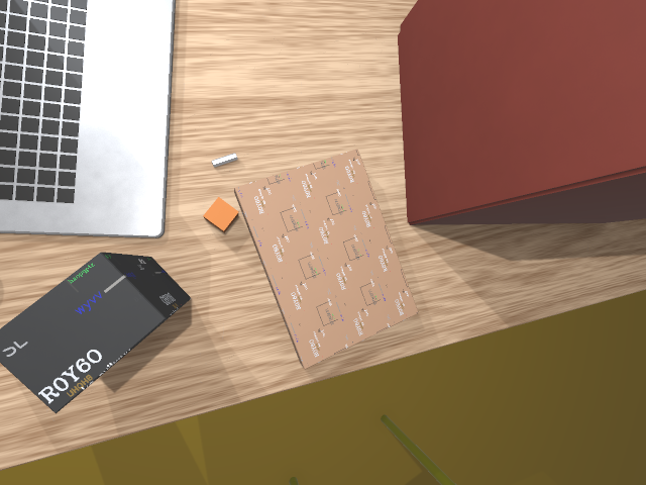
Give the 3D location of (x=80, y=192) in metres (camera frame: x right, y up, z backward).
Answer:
(-0.274, 0.056, -0.376)

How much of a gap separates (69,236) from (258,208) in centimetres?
21.6

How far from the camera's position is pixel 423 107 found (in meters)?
0.445

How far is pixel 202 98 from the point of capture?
0.428 meters

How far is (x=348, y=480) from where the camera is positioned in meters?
1.191

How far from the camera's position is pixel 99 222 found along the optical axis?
37.9 centimetres

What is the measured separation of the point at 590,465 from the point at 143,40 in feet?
7.064

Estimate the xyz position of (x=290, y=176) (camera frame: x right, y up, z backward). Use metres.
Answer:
(-0.041, 0.084, -0.421)

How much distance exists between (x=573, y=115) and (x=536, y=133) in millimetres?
32

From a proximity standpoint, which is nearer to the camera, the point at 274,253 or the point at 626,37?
the point at 626,37

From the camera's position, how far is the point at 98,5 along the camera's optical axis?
39.3 cm

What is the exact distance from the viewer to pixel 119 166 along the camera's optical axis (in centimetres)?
38.8

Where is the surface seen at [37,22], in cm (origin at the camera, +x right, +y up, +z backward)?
(-32.1, 24.7, -37.5)

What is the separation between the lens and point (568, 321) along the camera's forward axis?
4.905 ft

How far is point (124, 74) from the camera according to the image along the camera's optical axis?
39.5 cm

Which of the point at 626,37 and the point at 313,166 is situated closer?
the point at 626,37

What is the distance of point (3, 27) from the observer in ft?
1.202

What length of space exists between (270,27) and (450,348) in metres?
1.271

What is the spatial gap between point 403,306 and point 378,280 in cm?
5.1

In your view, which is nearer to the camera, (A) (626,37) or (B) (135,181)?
(A) (626,37)

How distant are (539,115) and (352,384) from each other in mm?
1129
